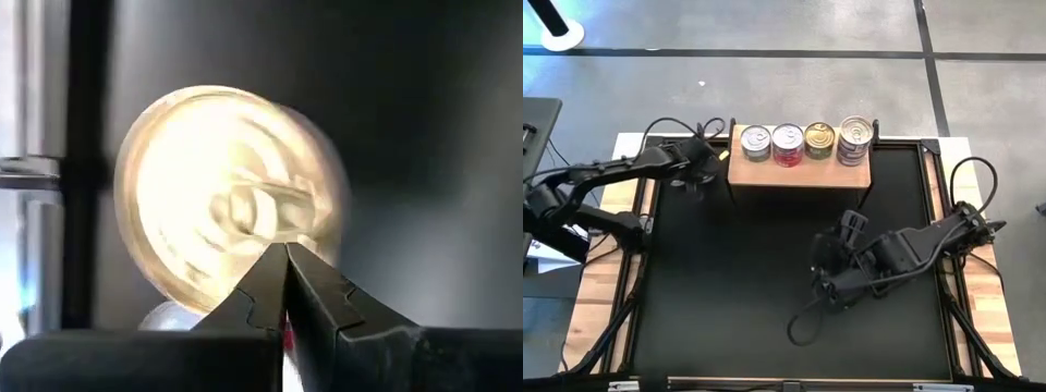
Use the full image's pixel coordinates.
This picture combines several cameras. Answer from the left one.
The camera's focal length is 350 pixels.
Query: What's the as-the-crow-flies distance from the spot at column 407, row 221 to the spot at column 254, row 84 (millimeters)?
Result: 88
Query: What's the as-the-crow-flies distance from the spot at column 328, row 138 to the gold-lid tin at column 221, row 196 (millimeters)?
Result: 58
Query: What's the as-the-crow-flies distance from the spot at column 267, row 158 to the spot at column 71, row 154 (millimeters)?
Result: 136
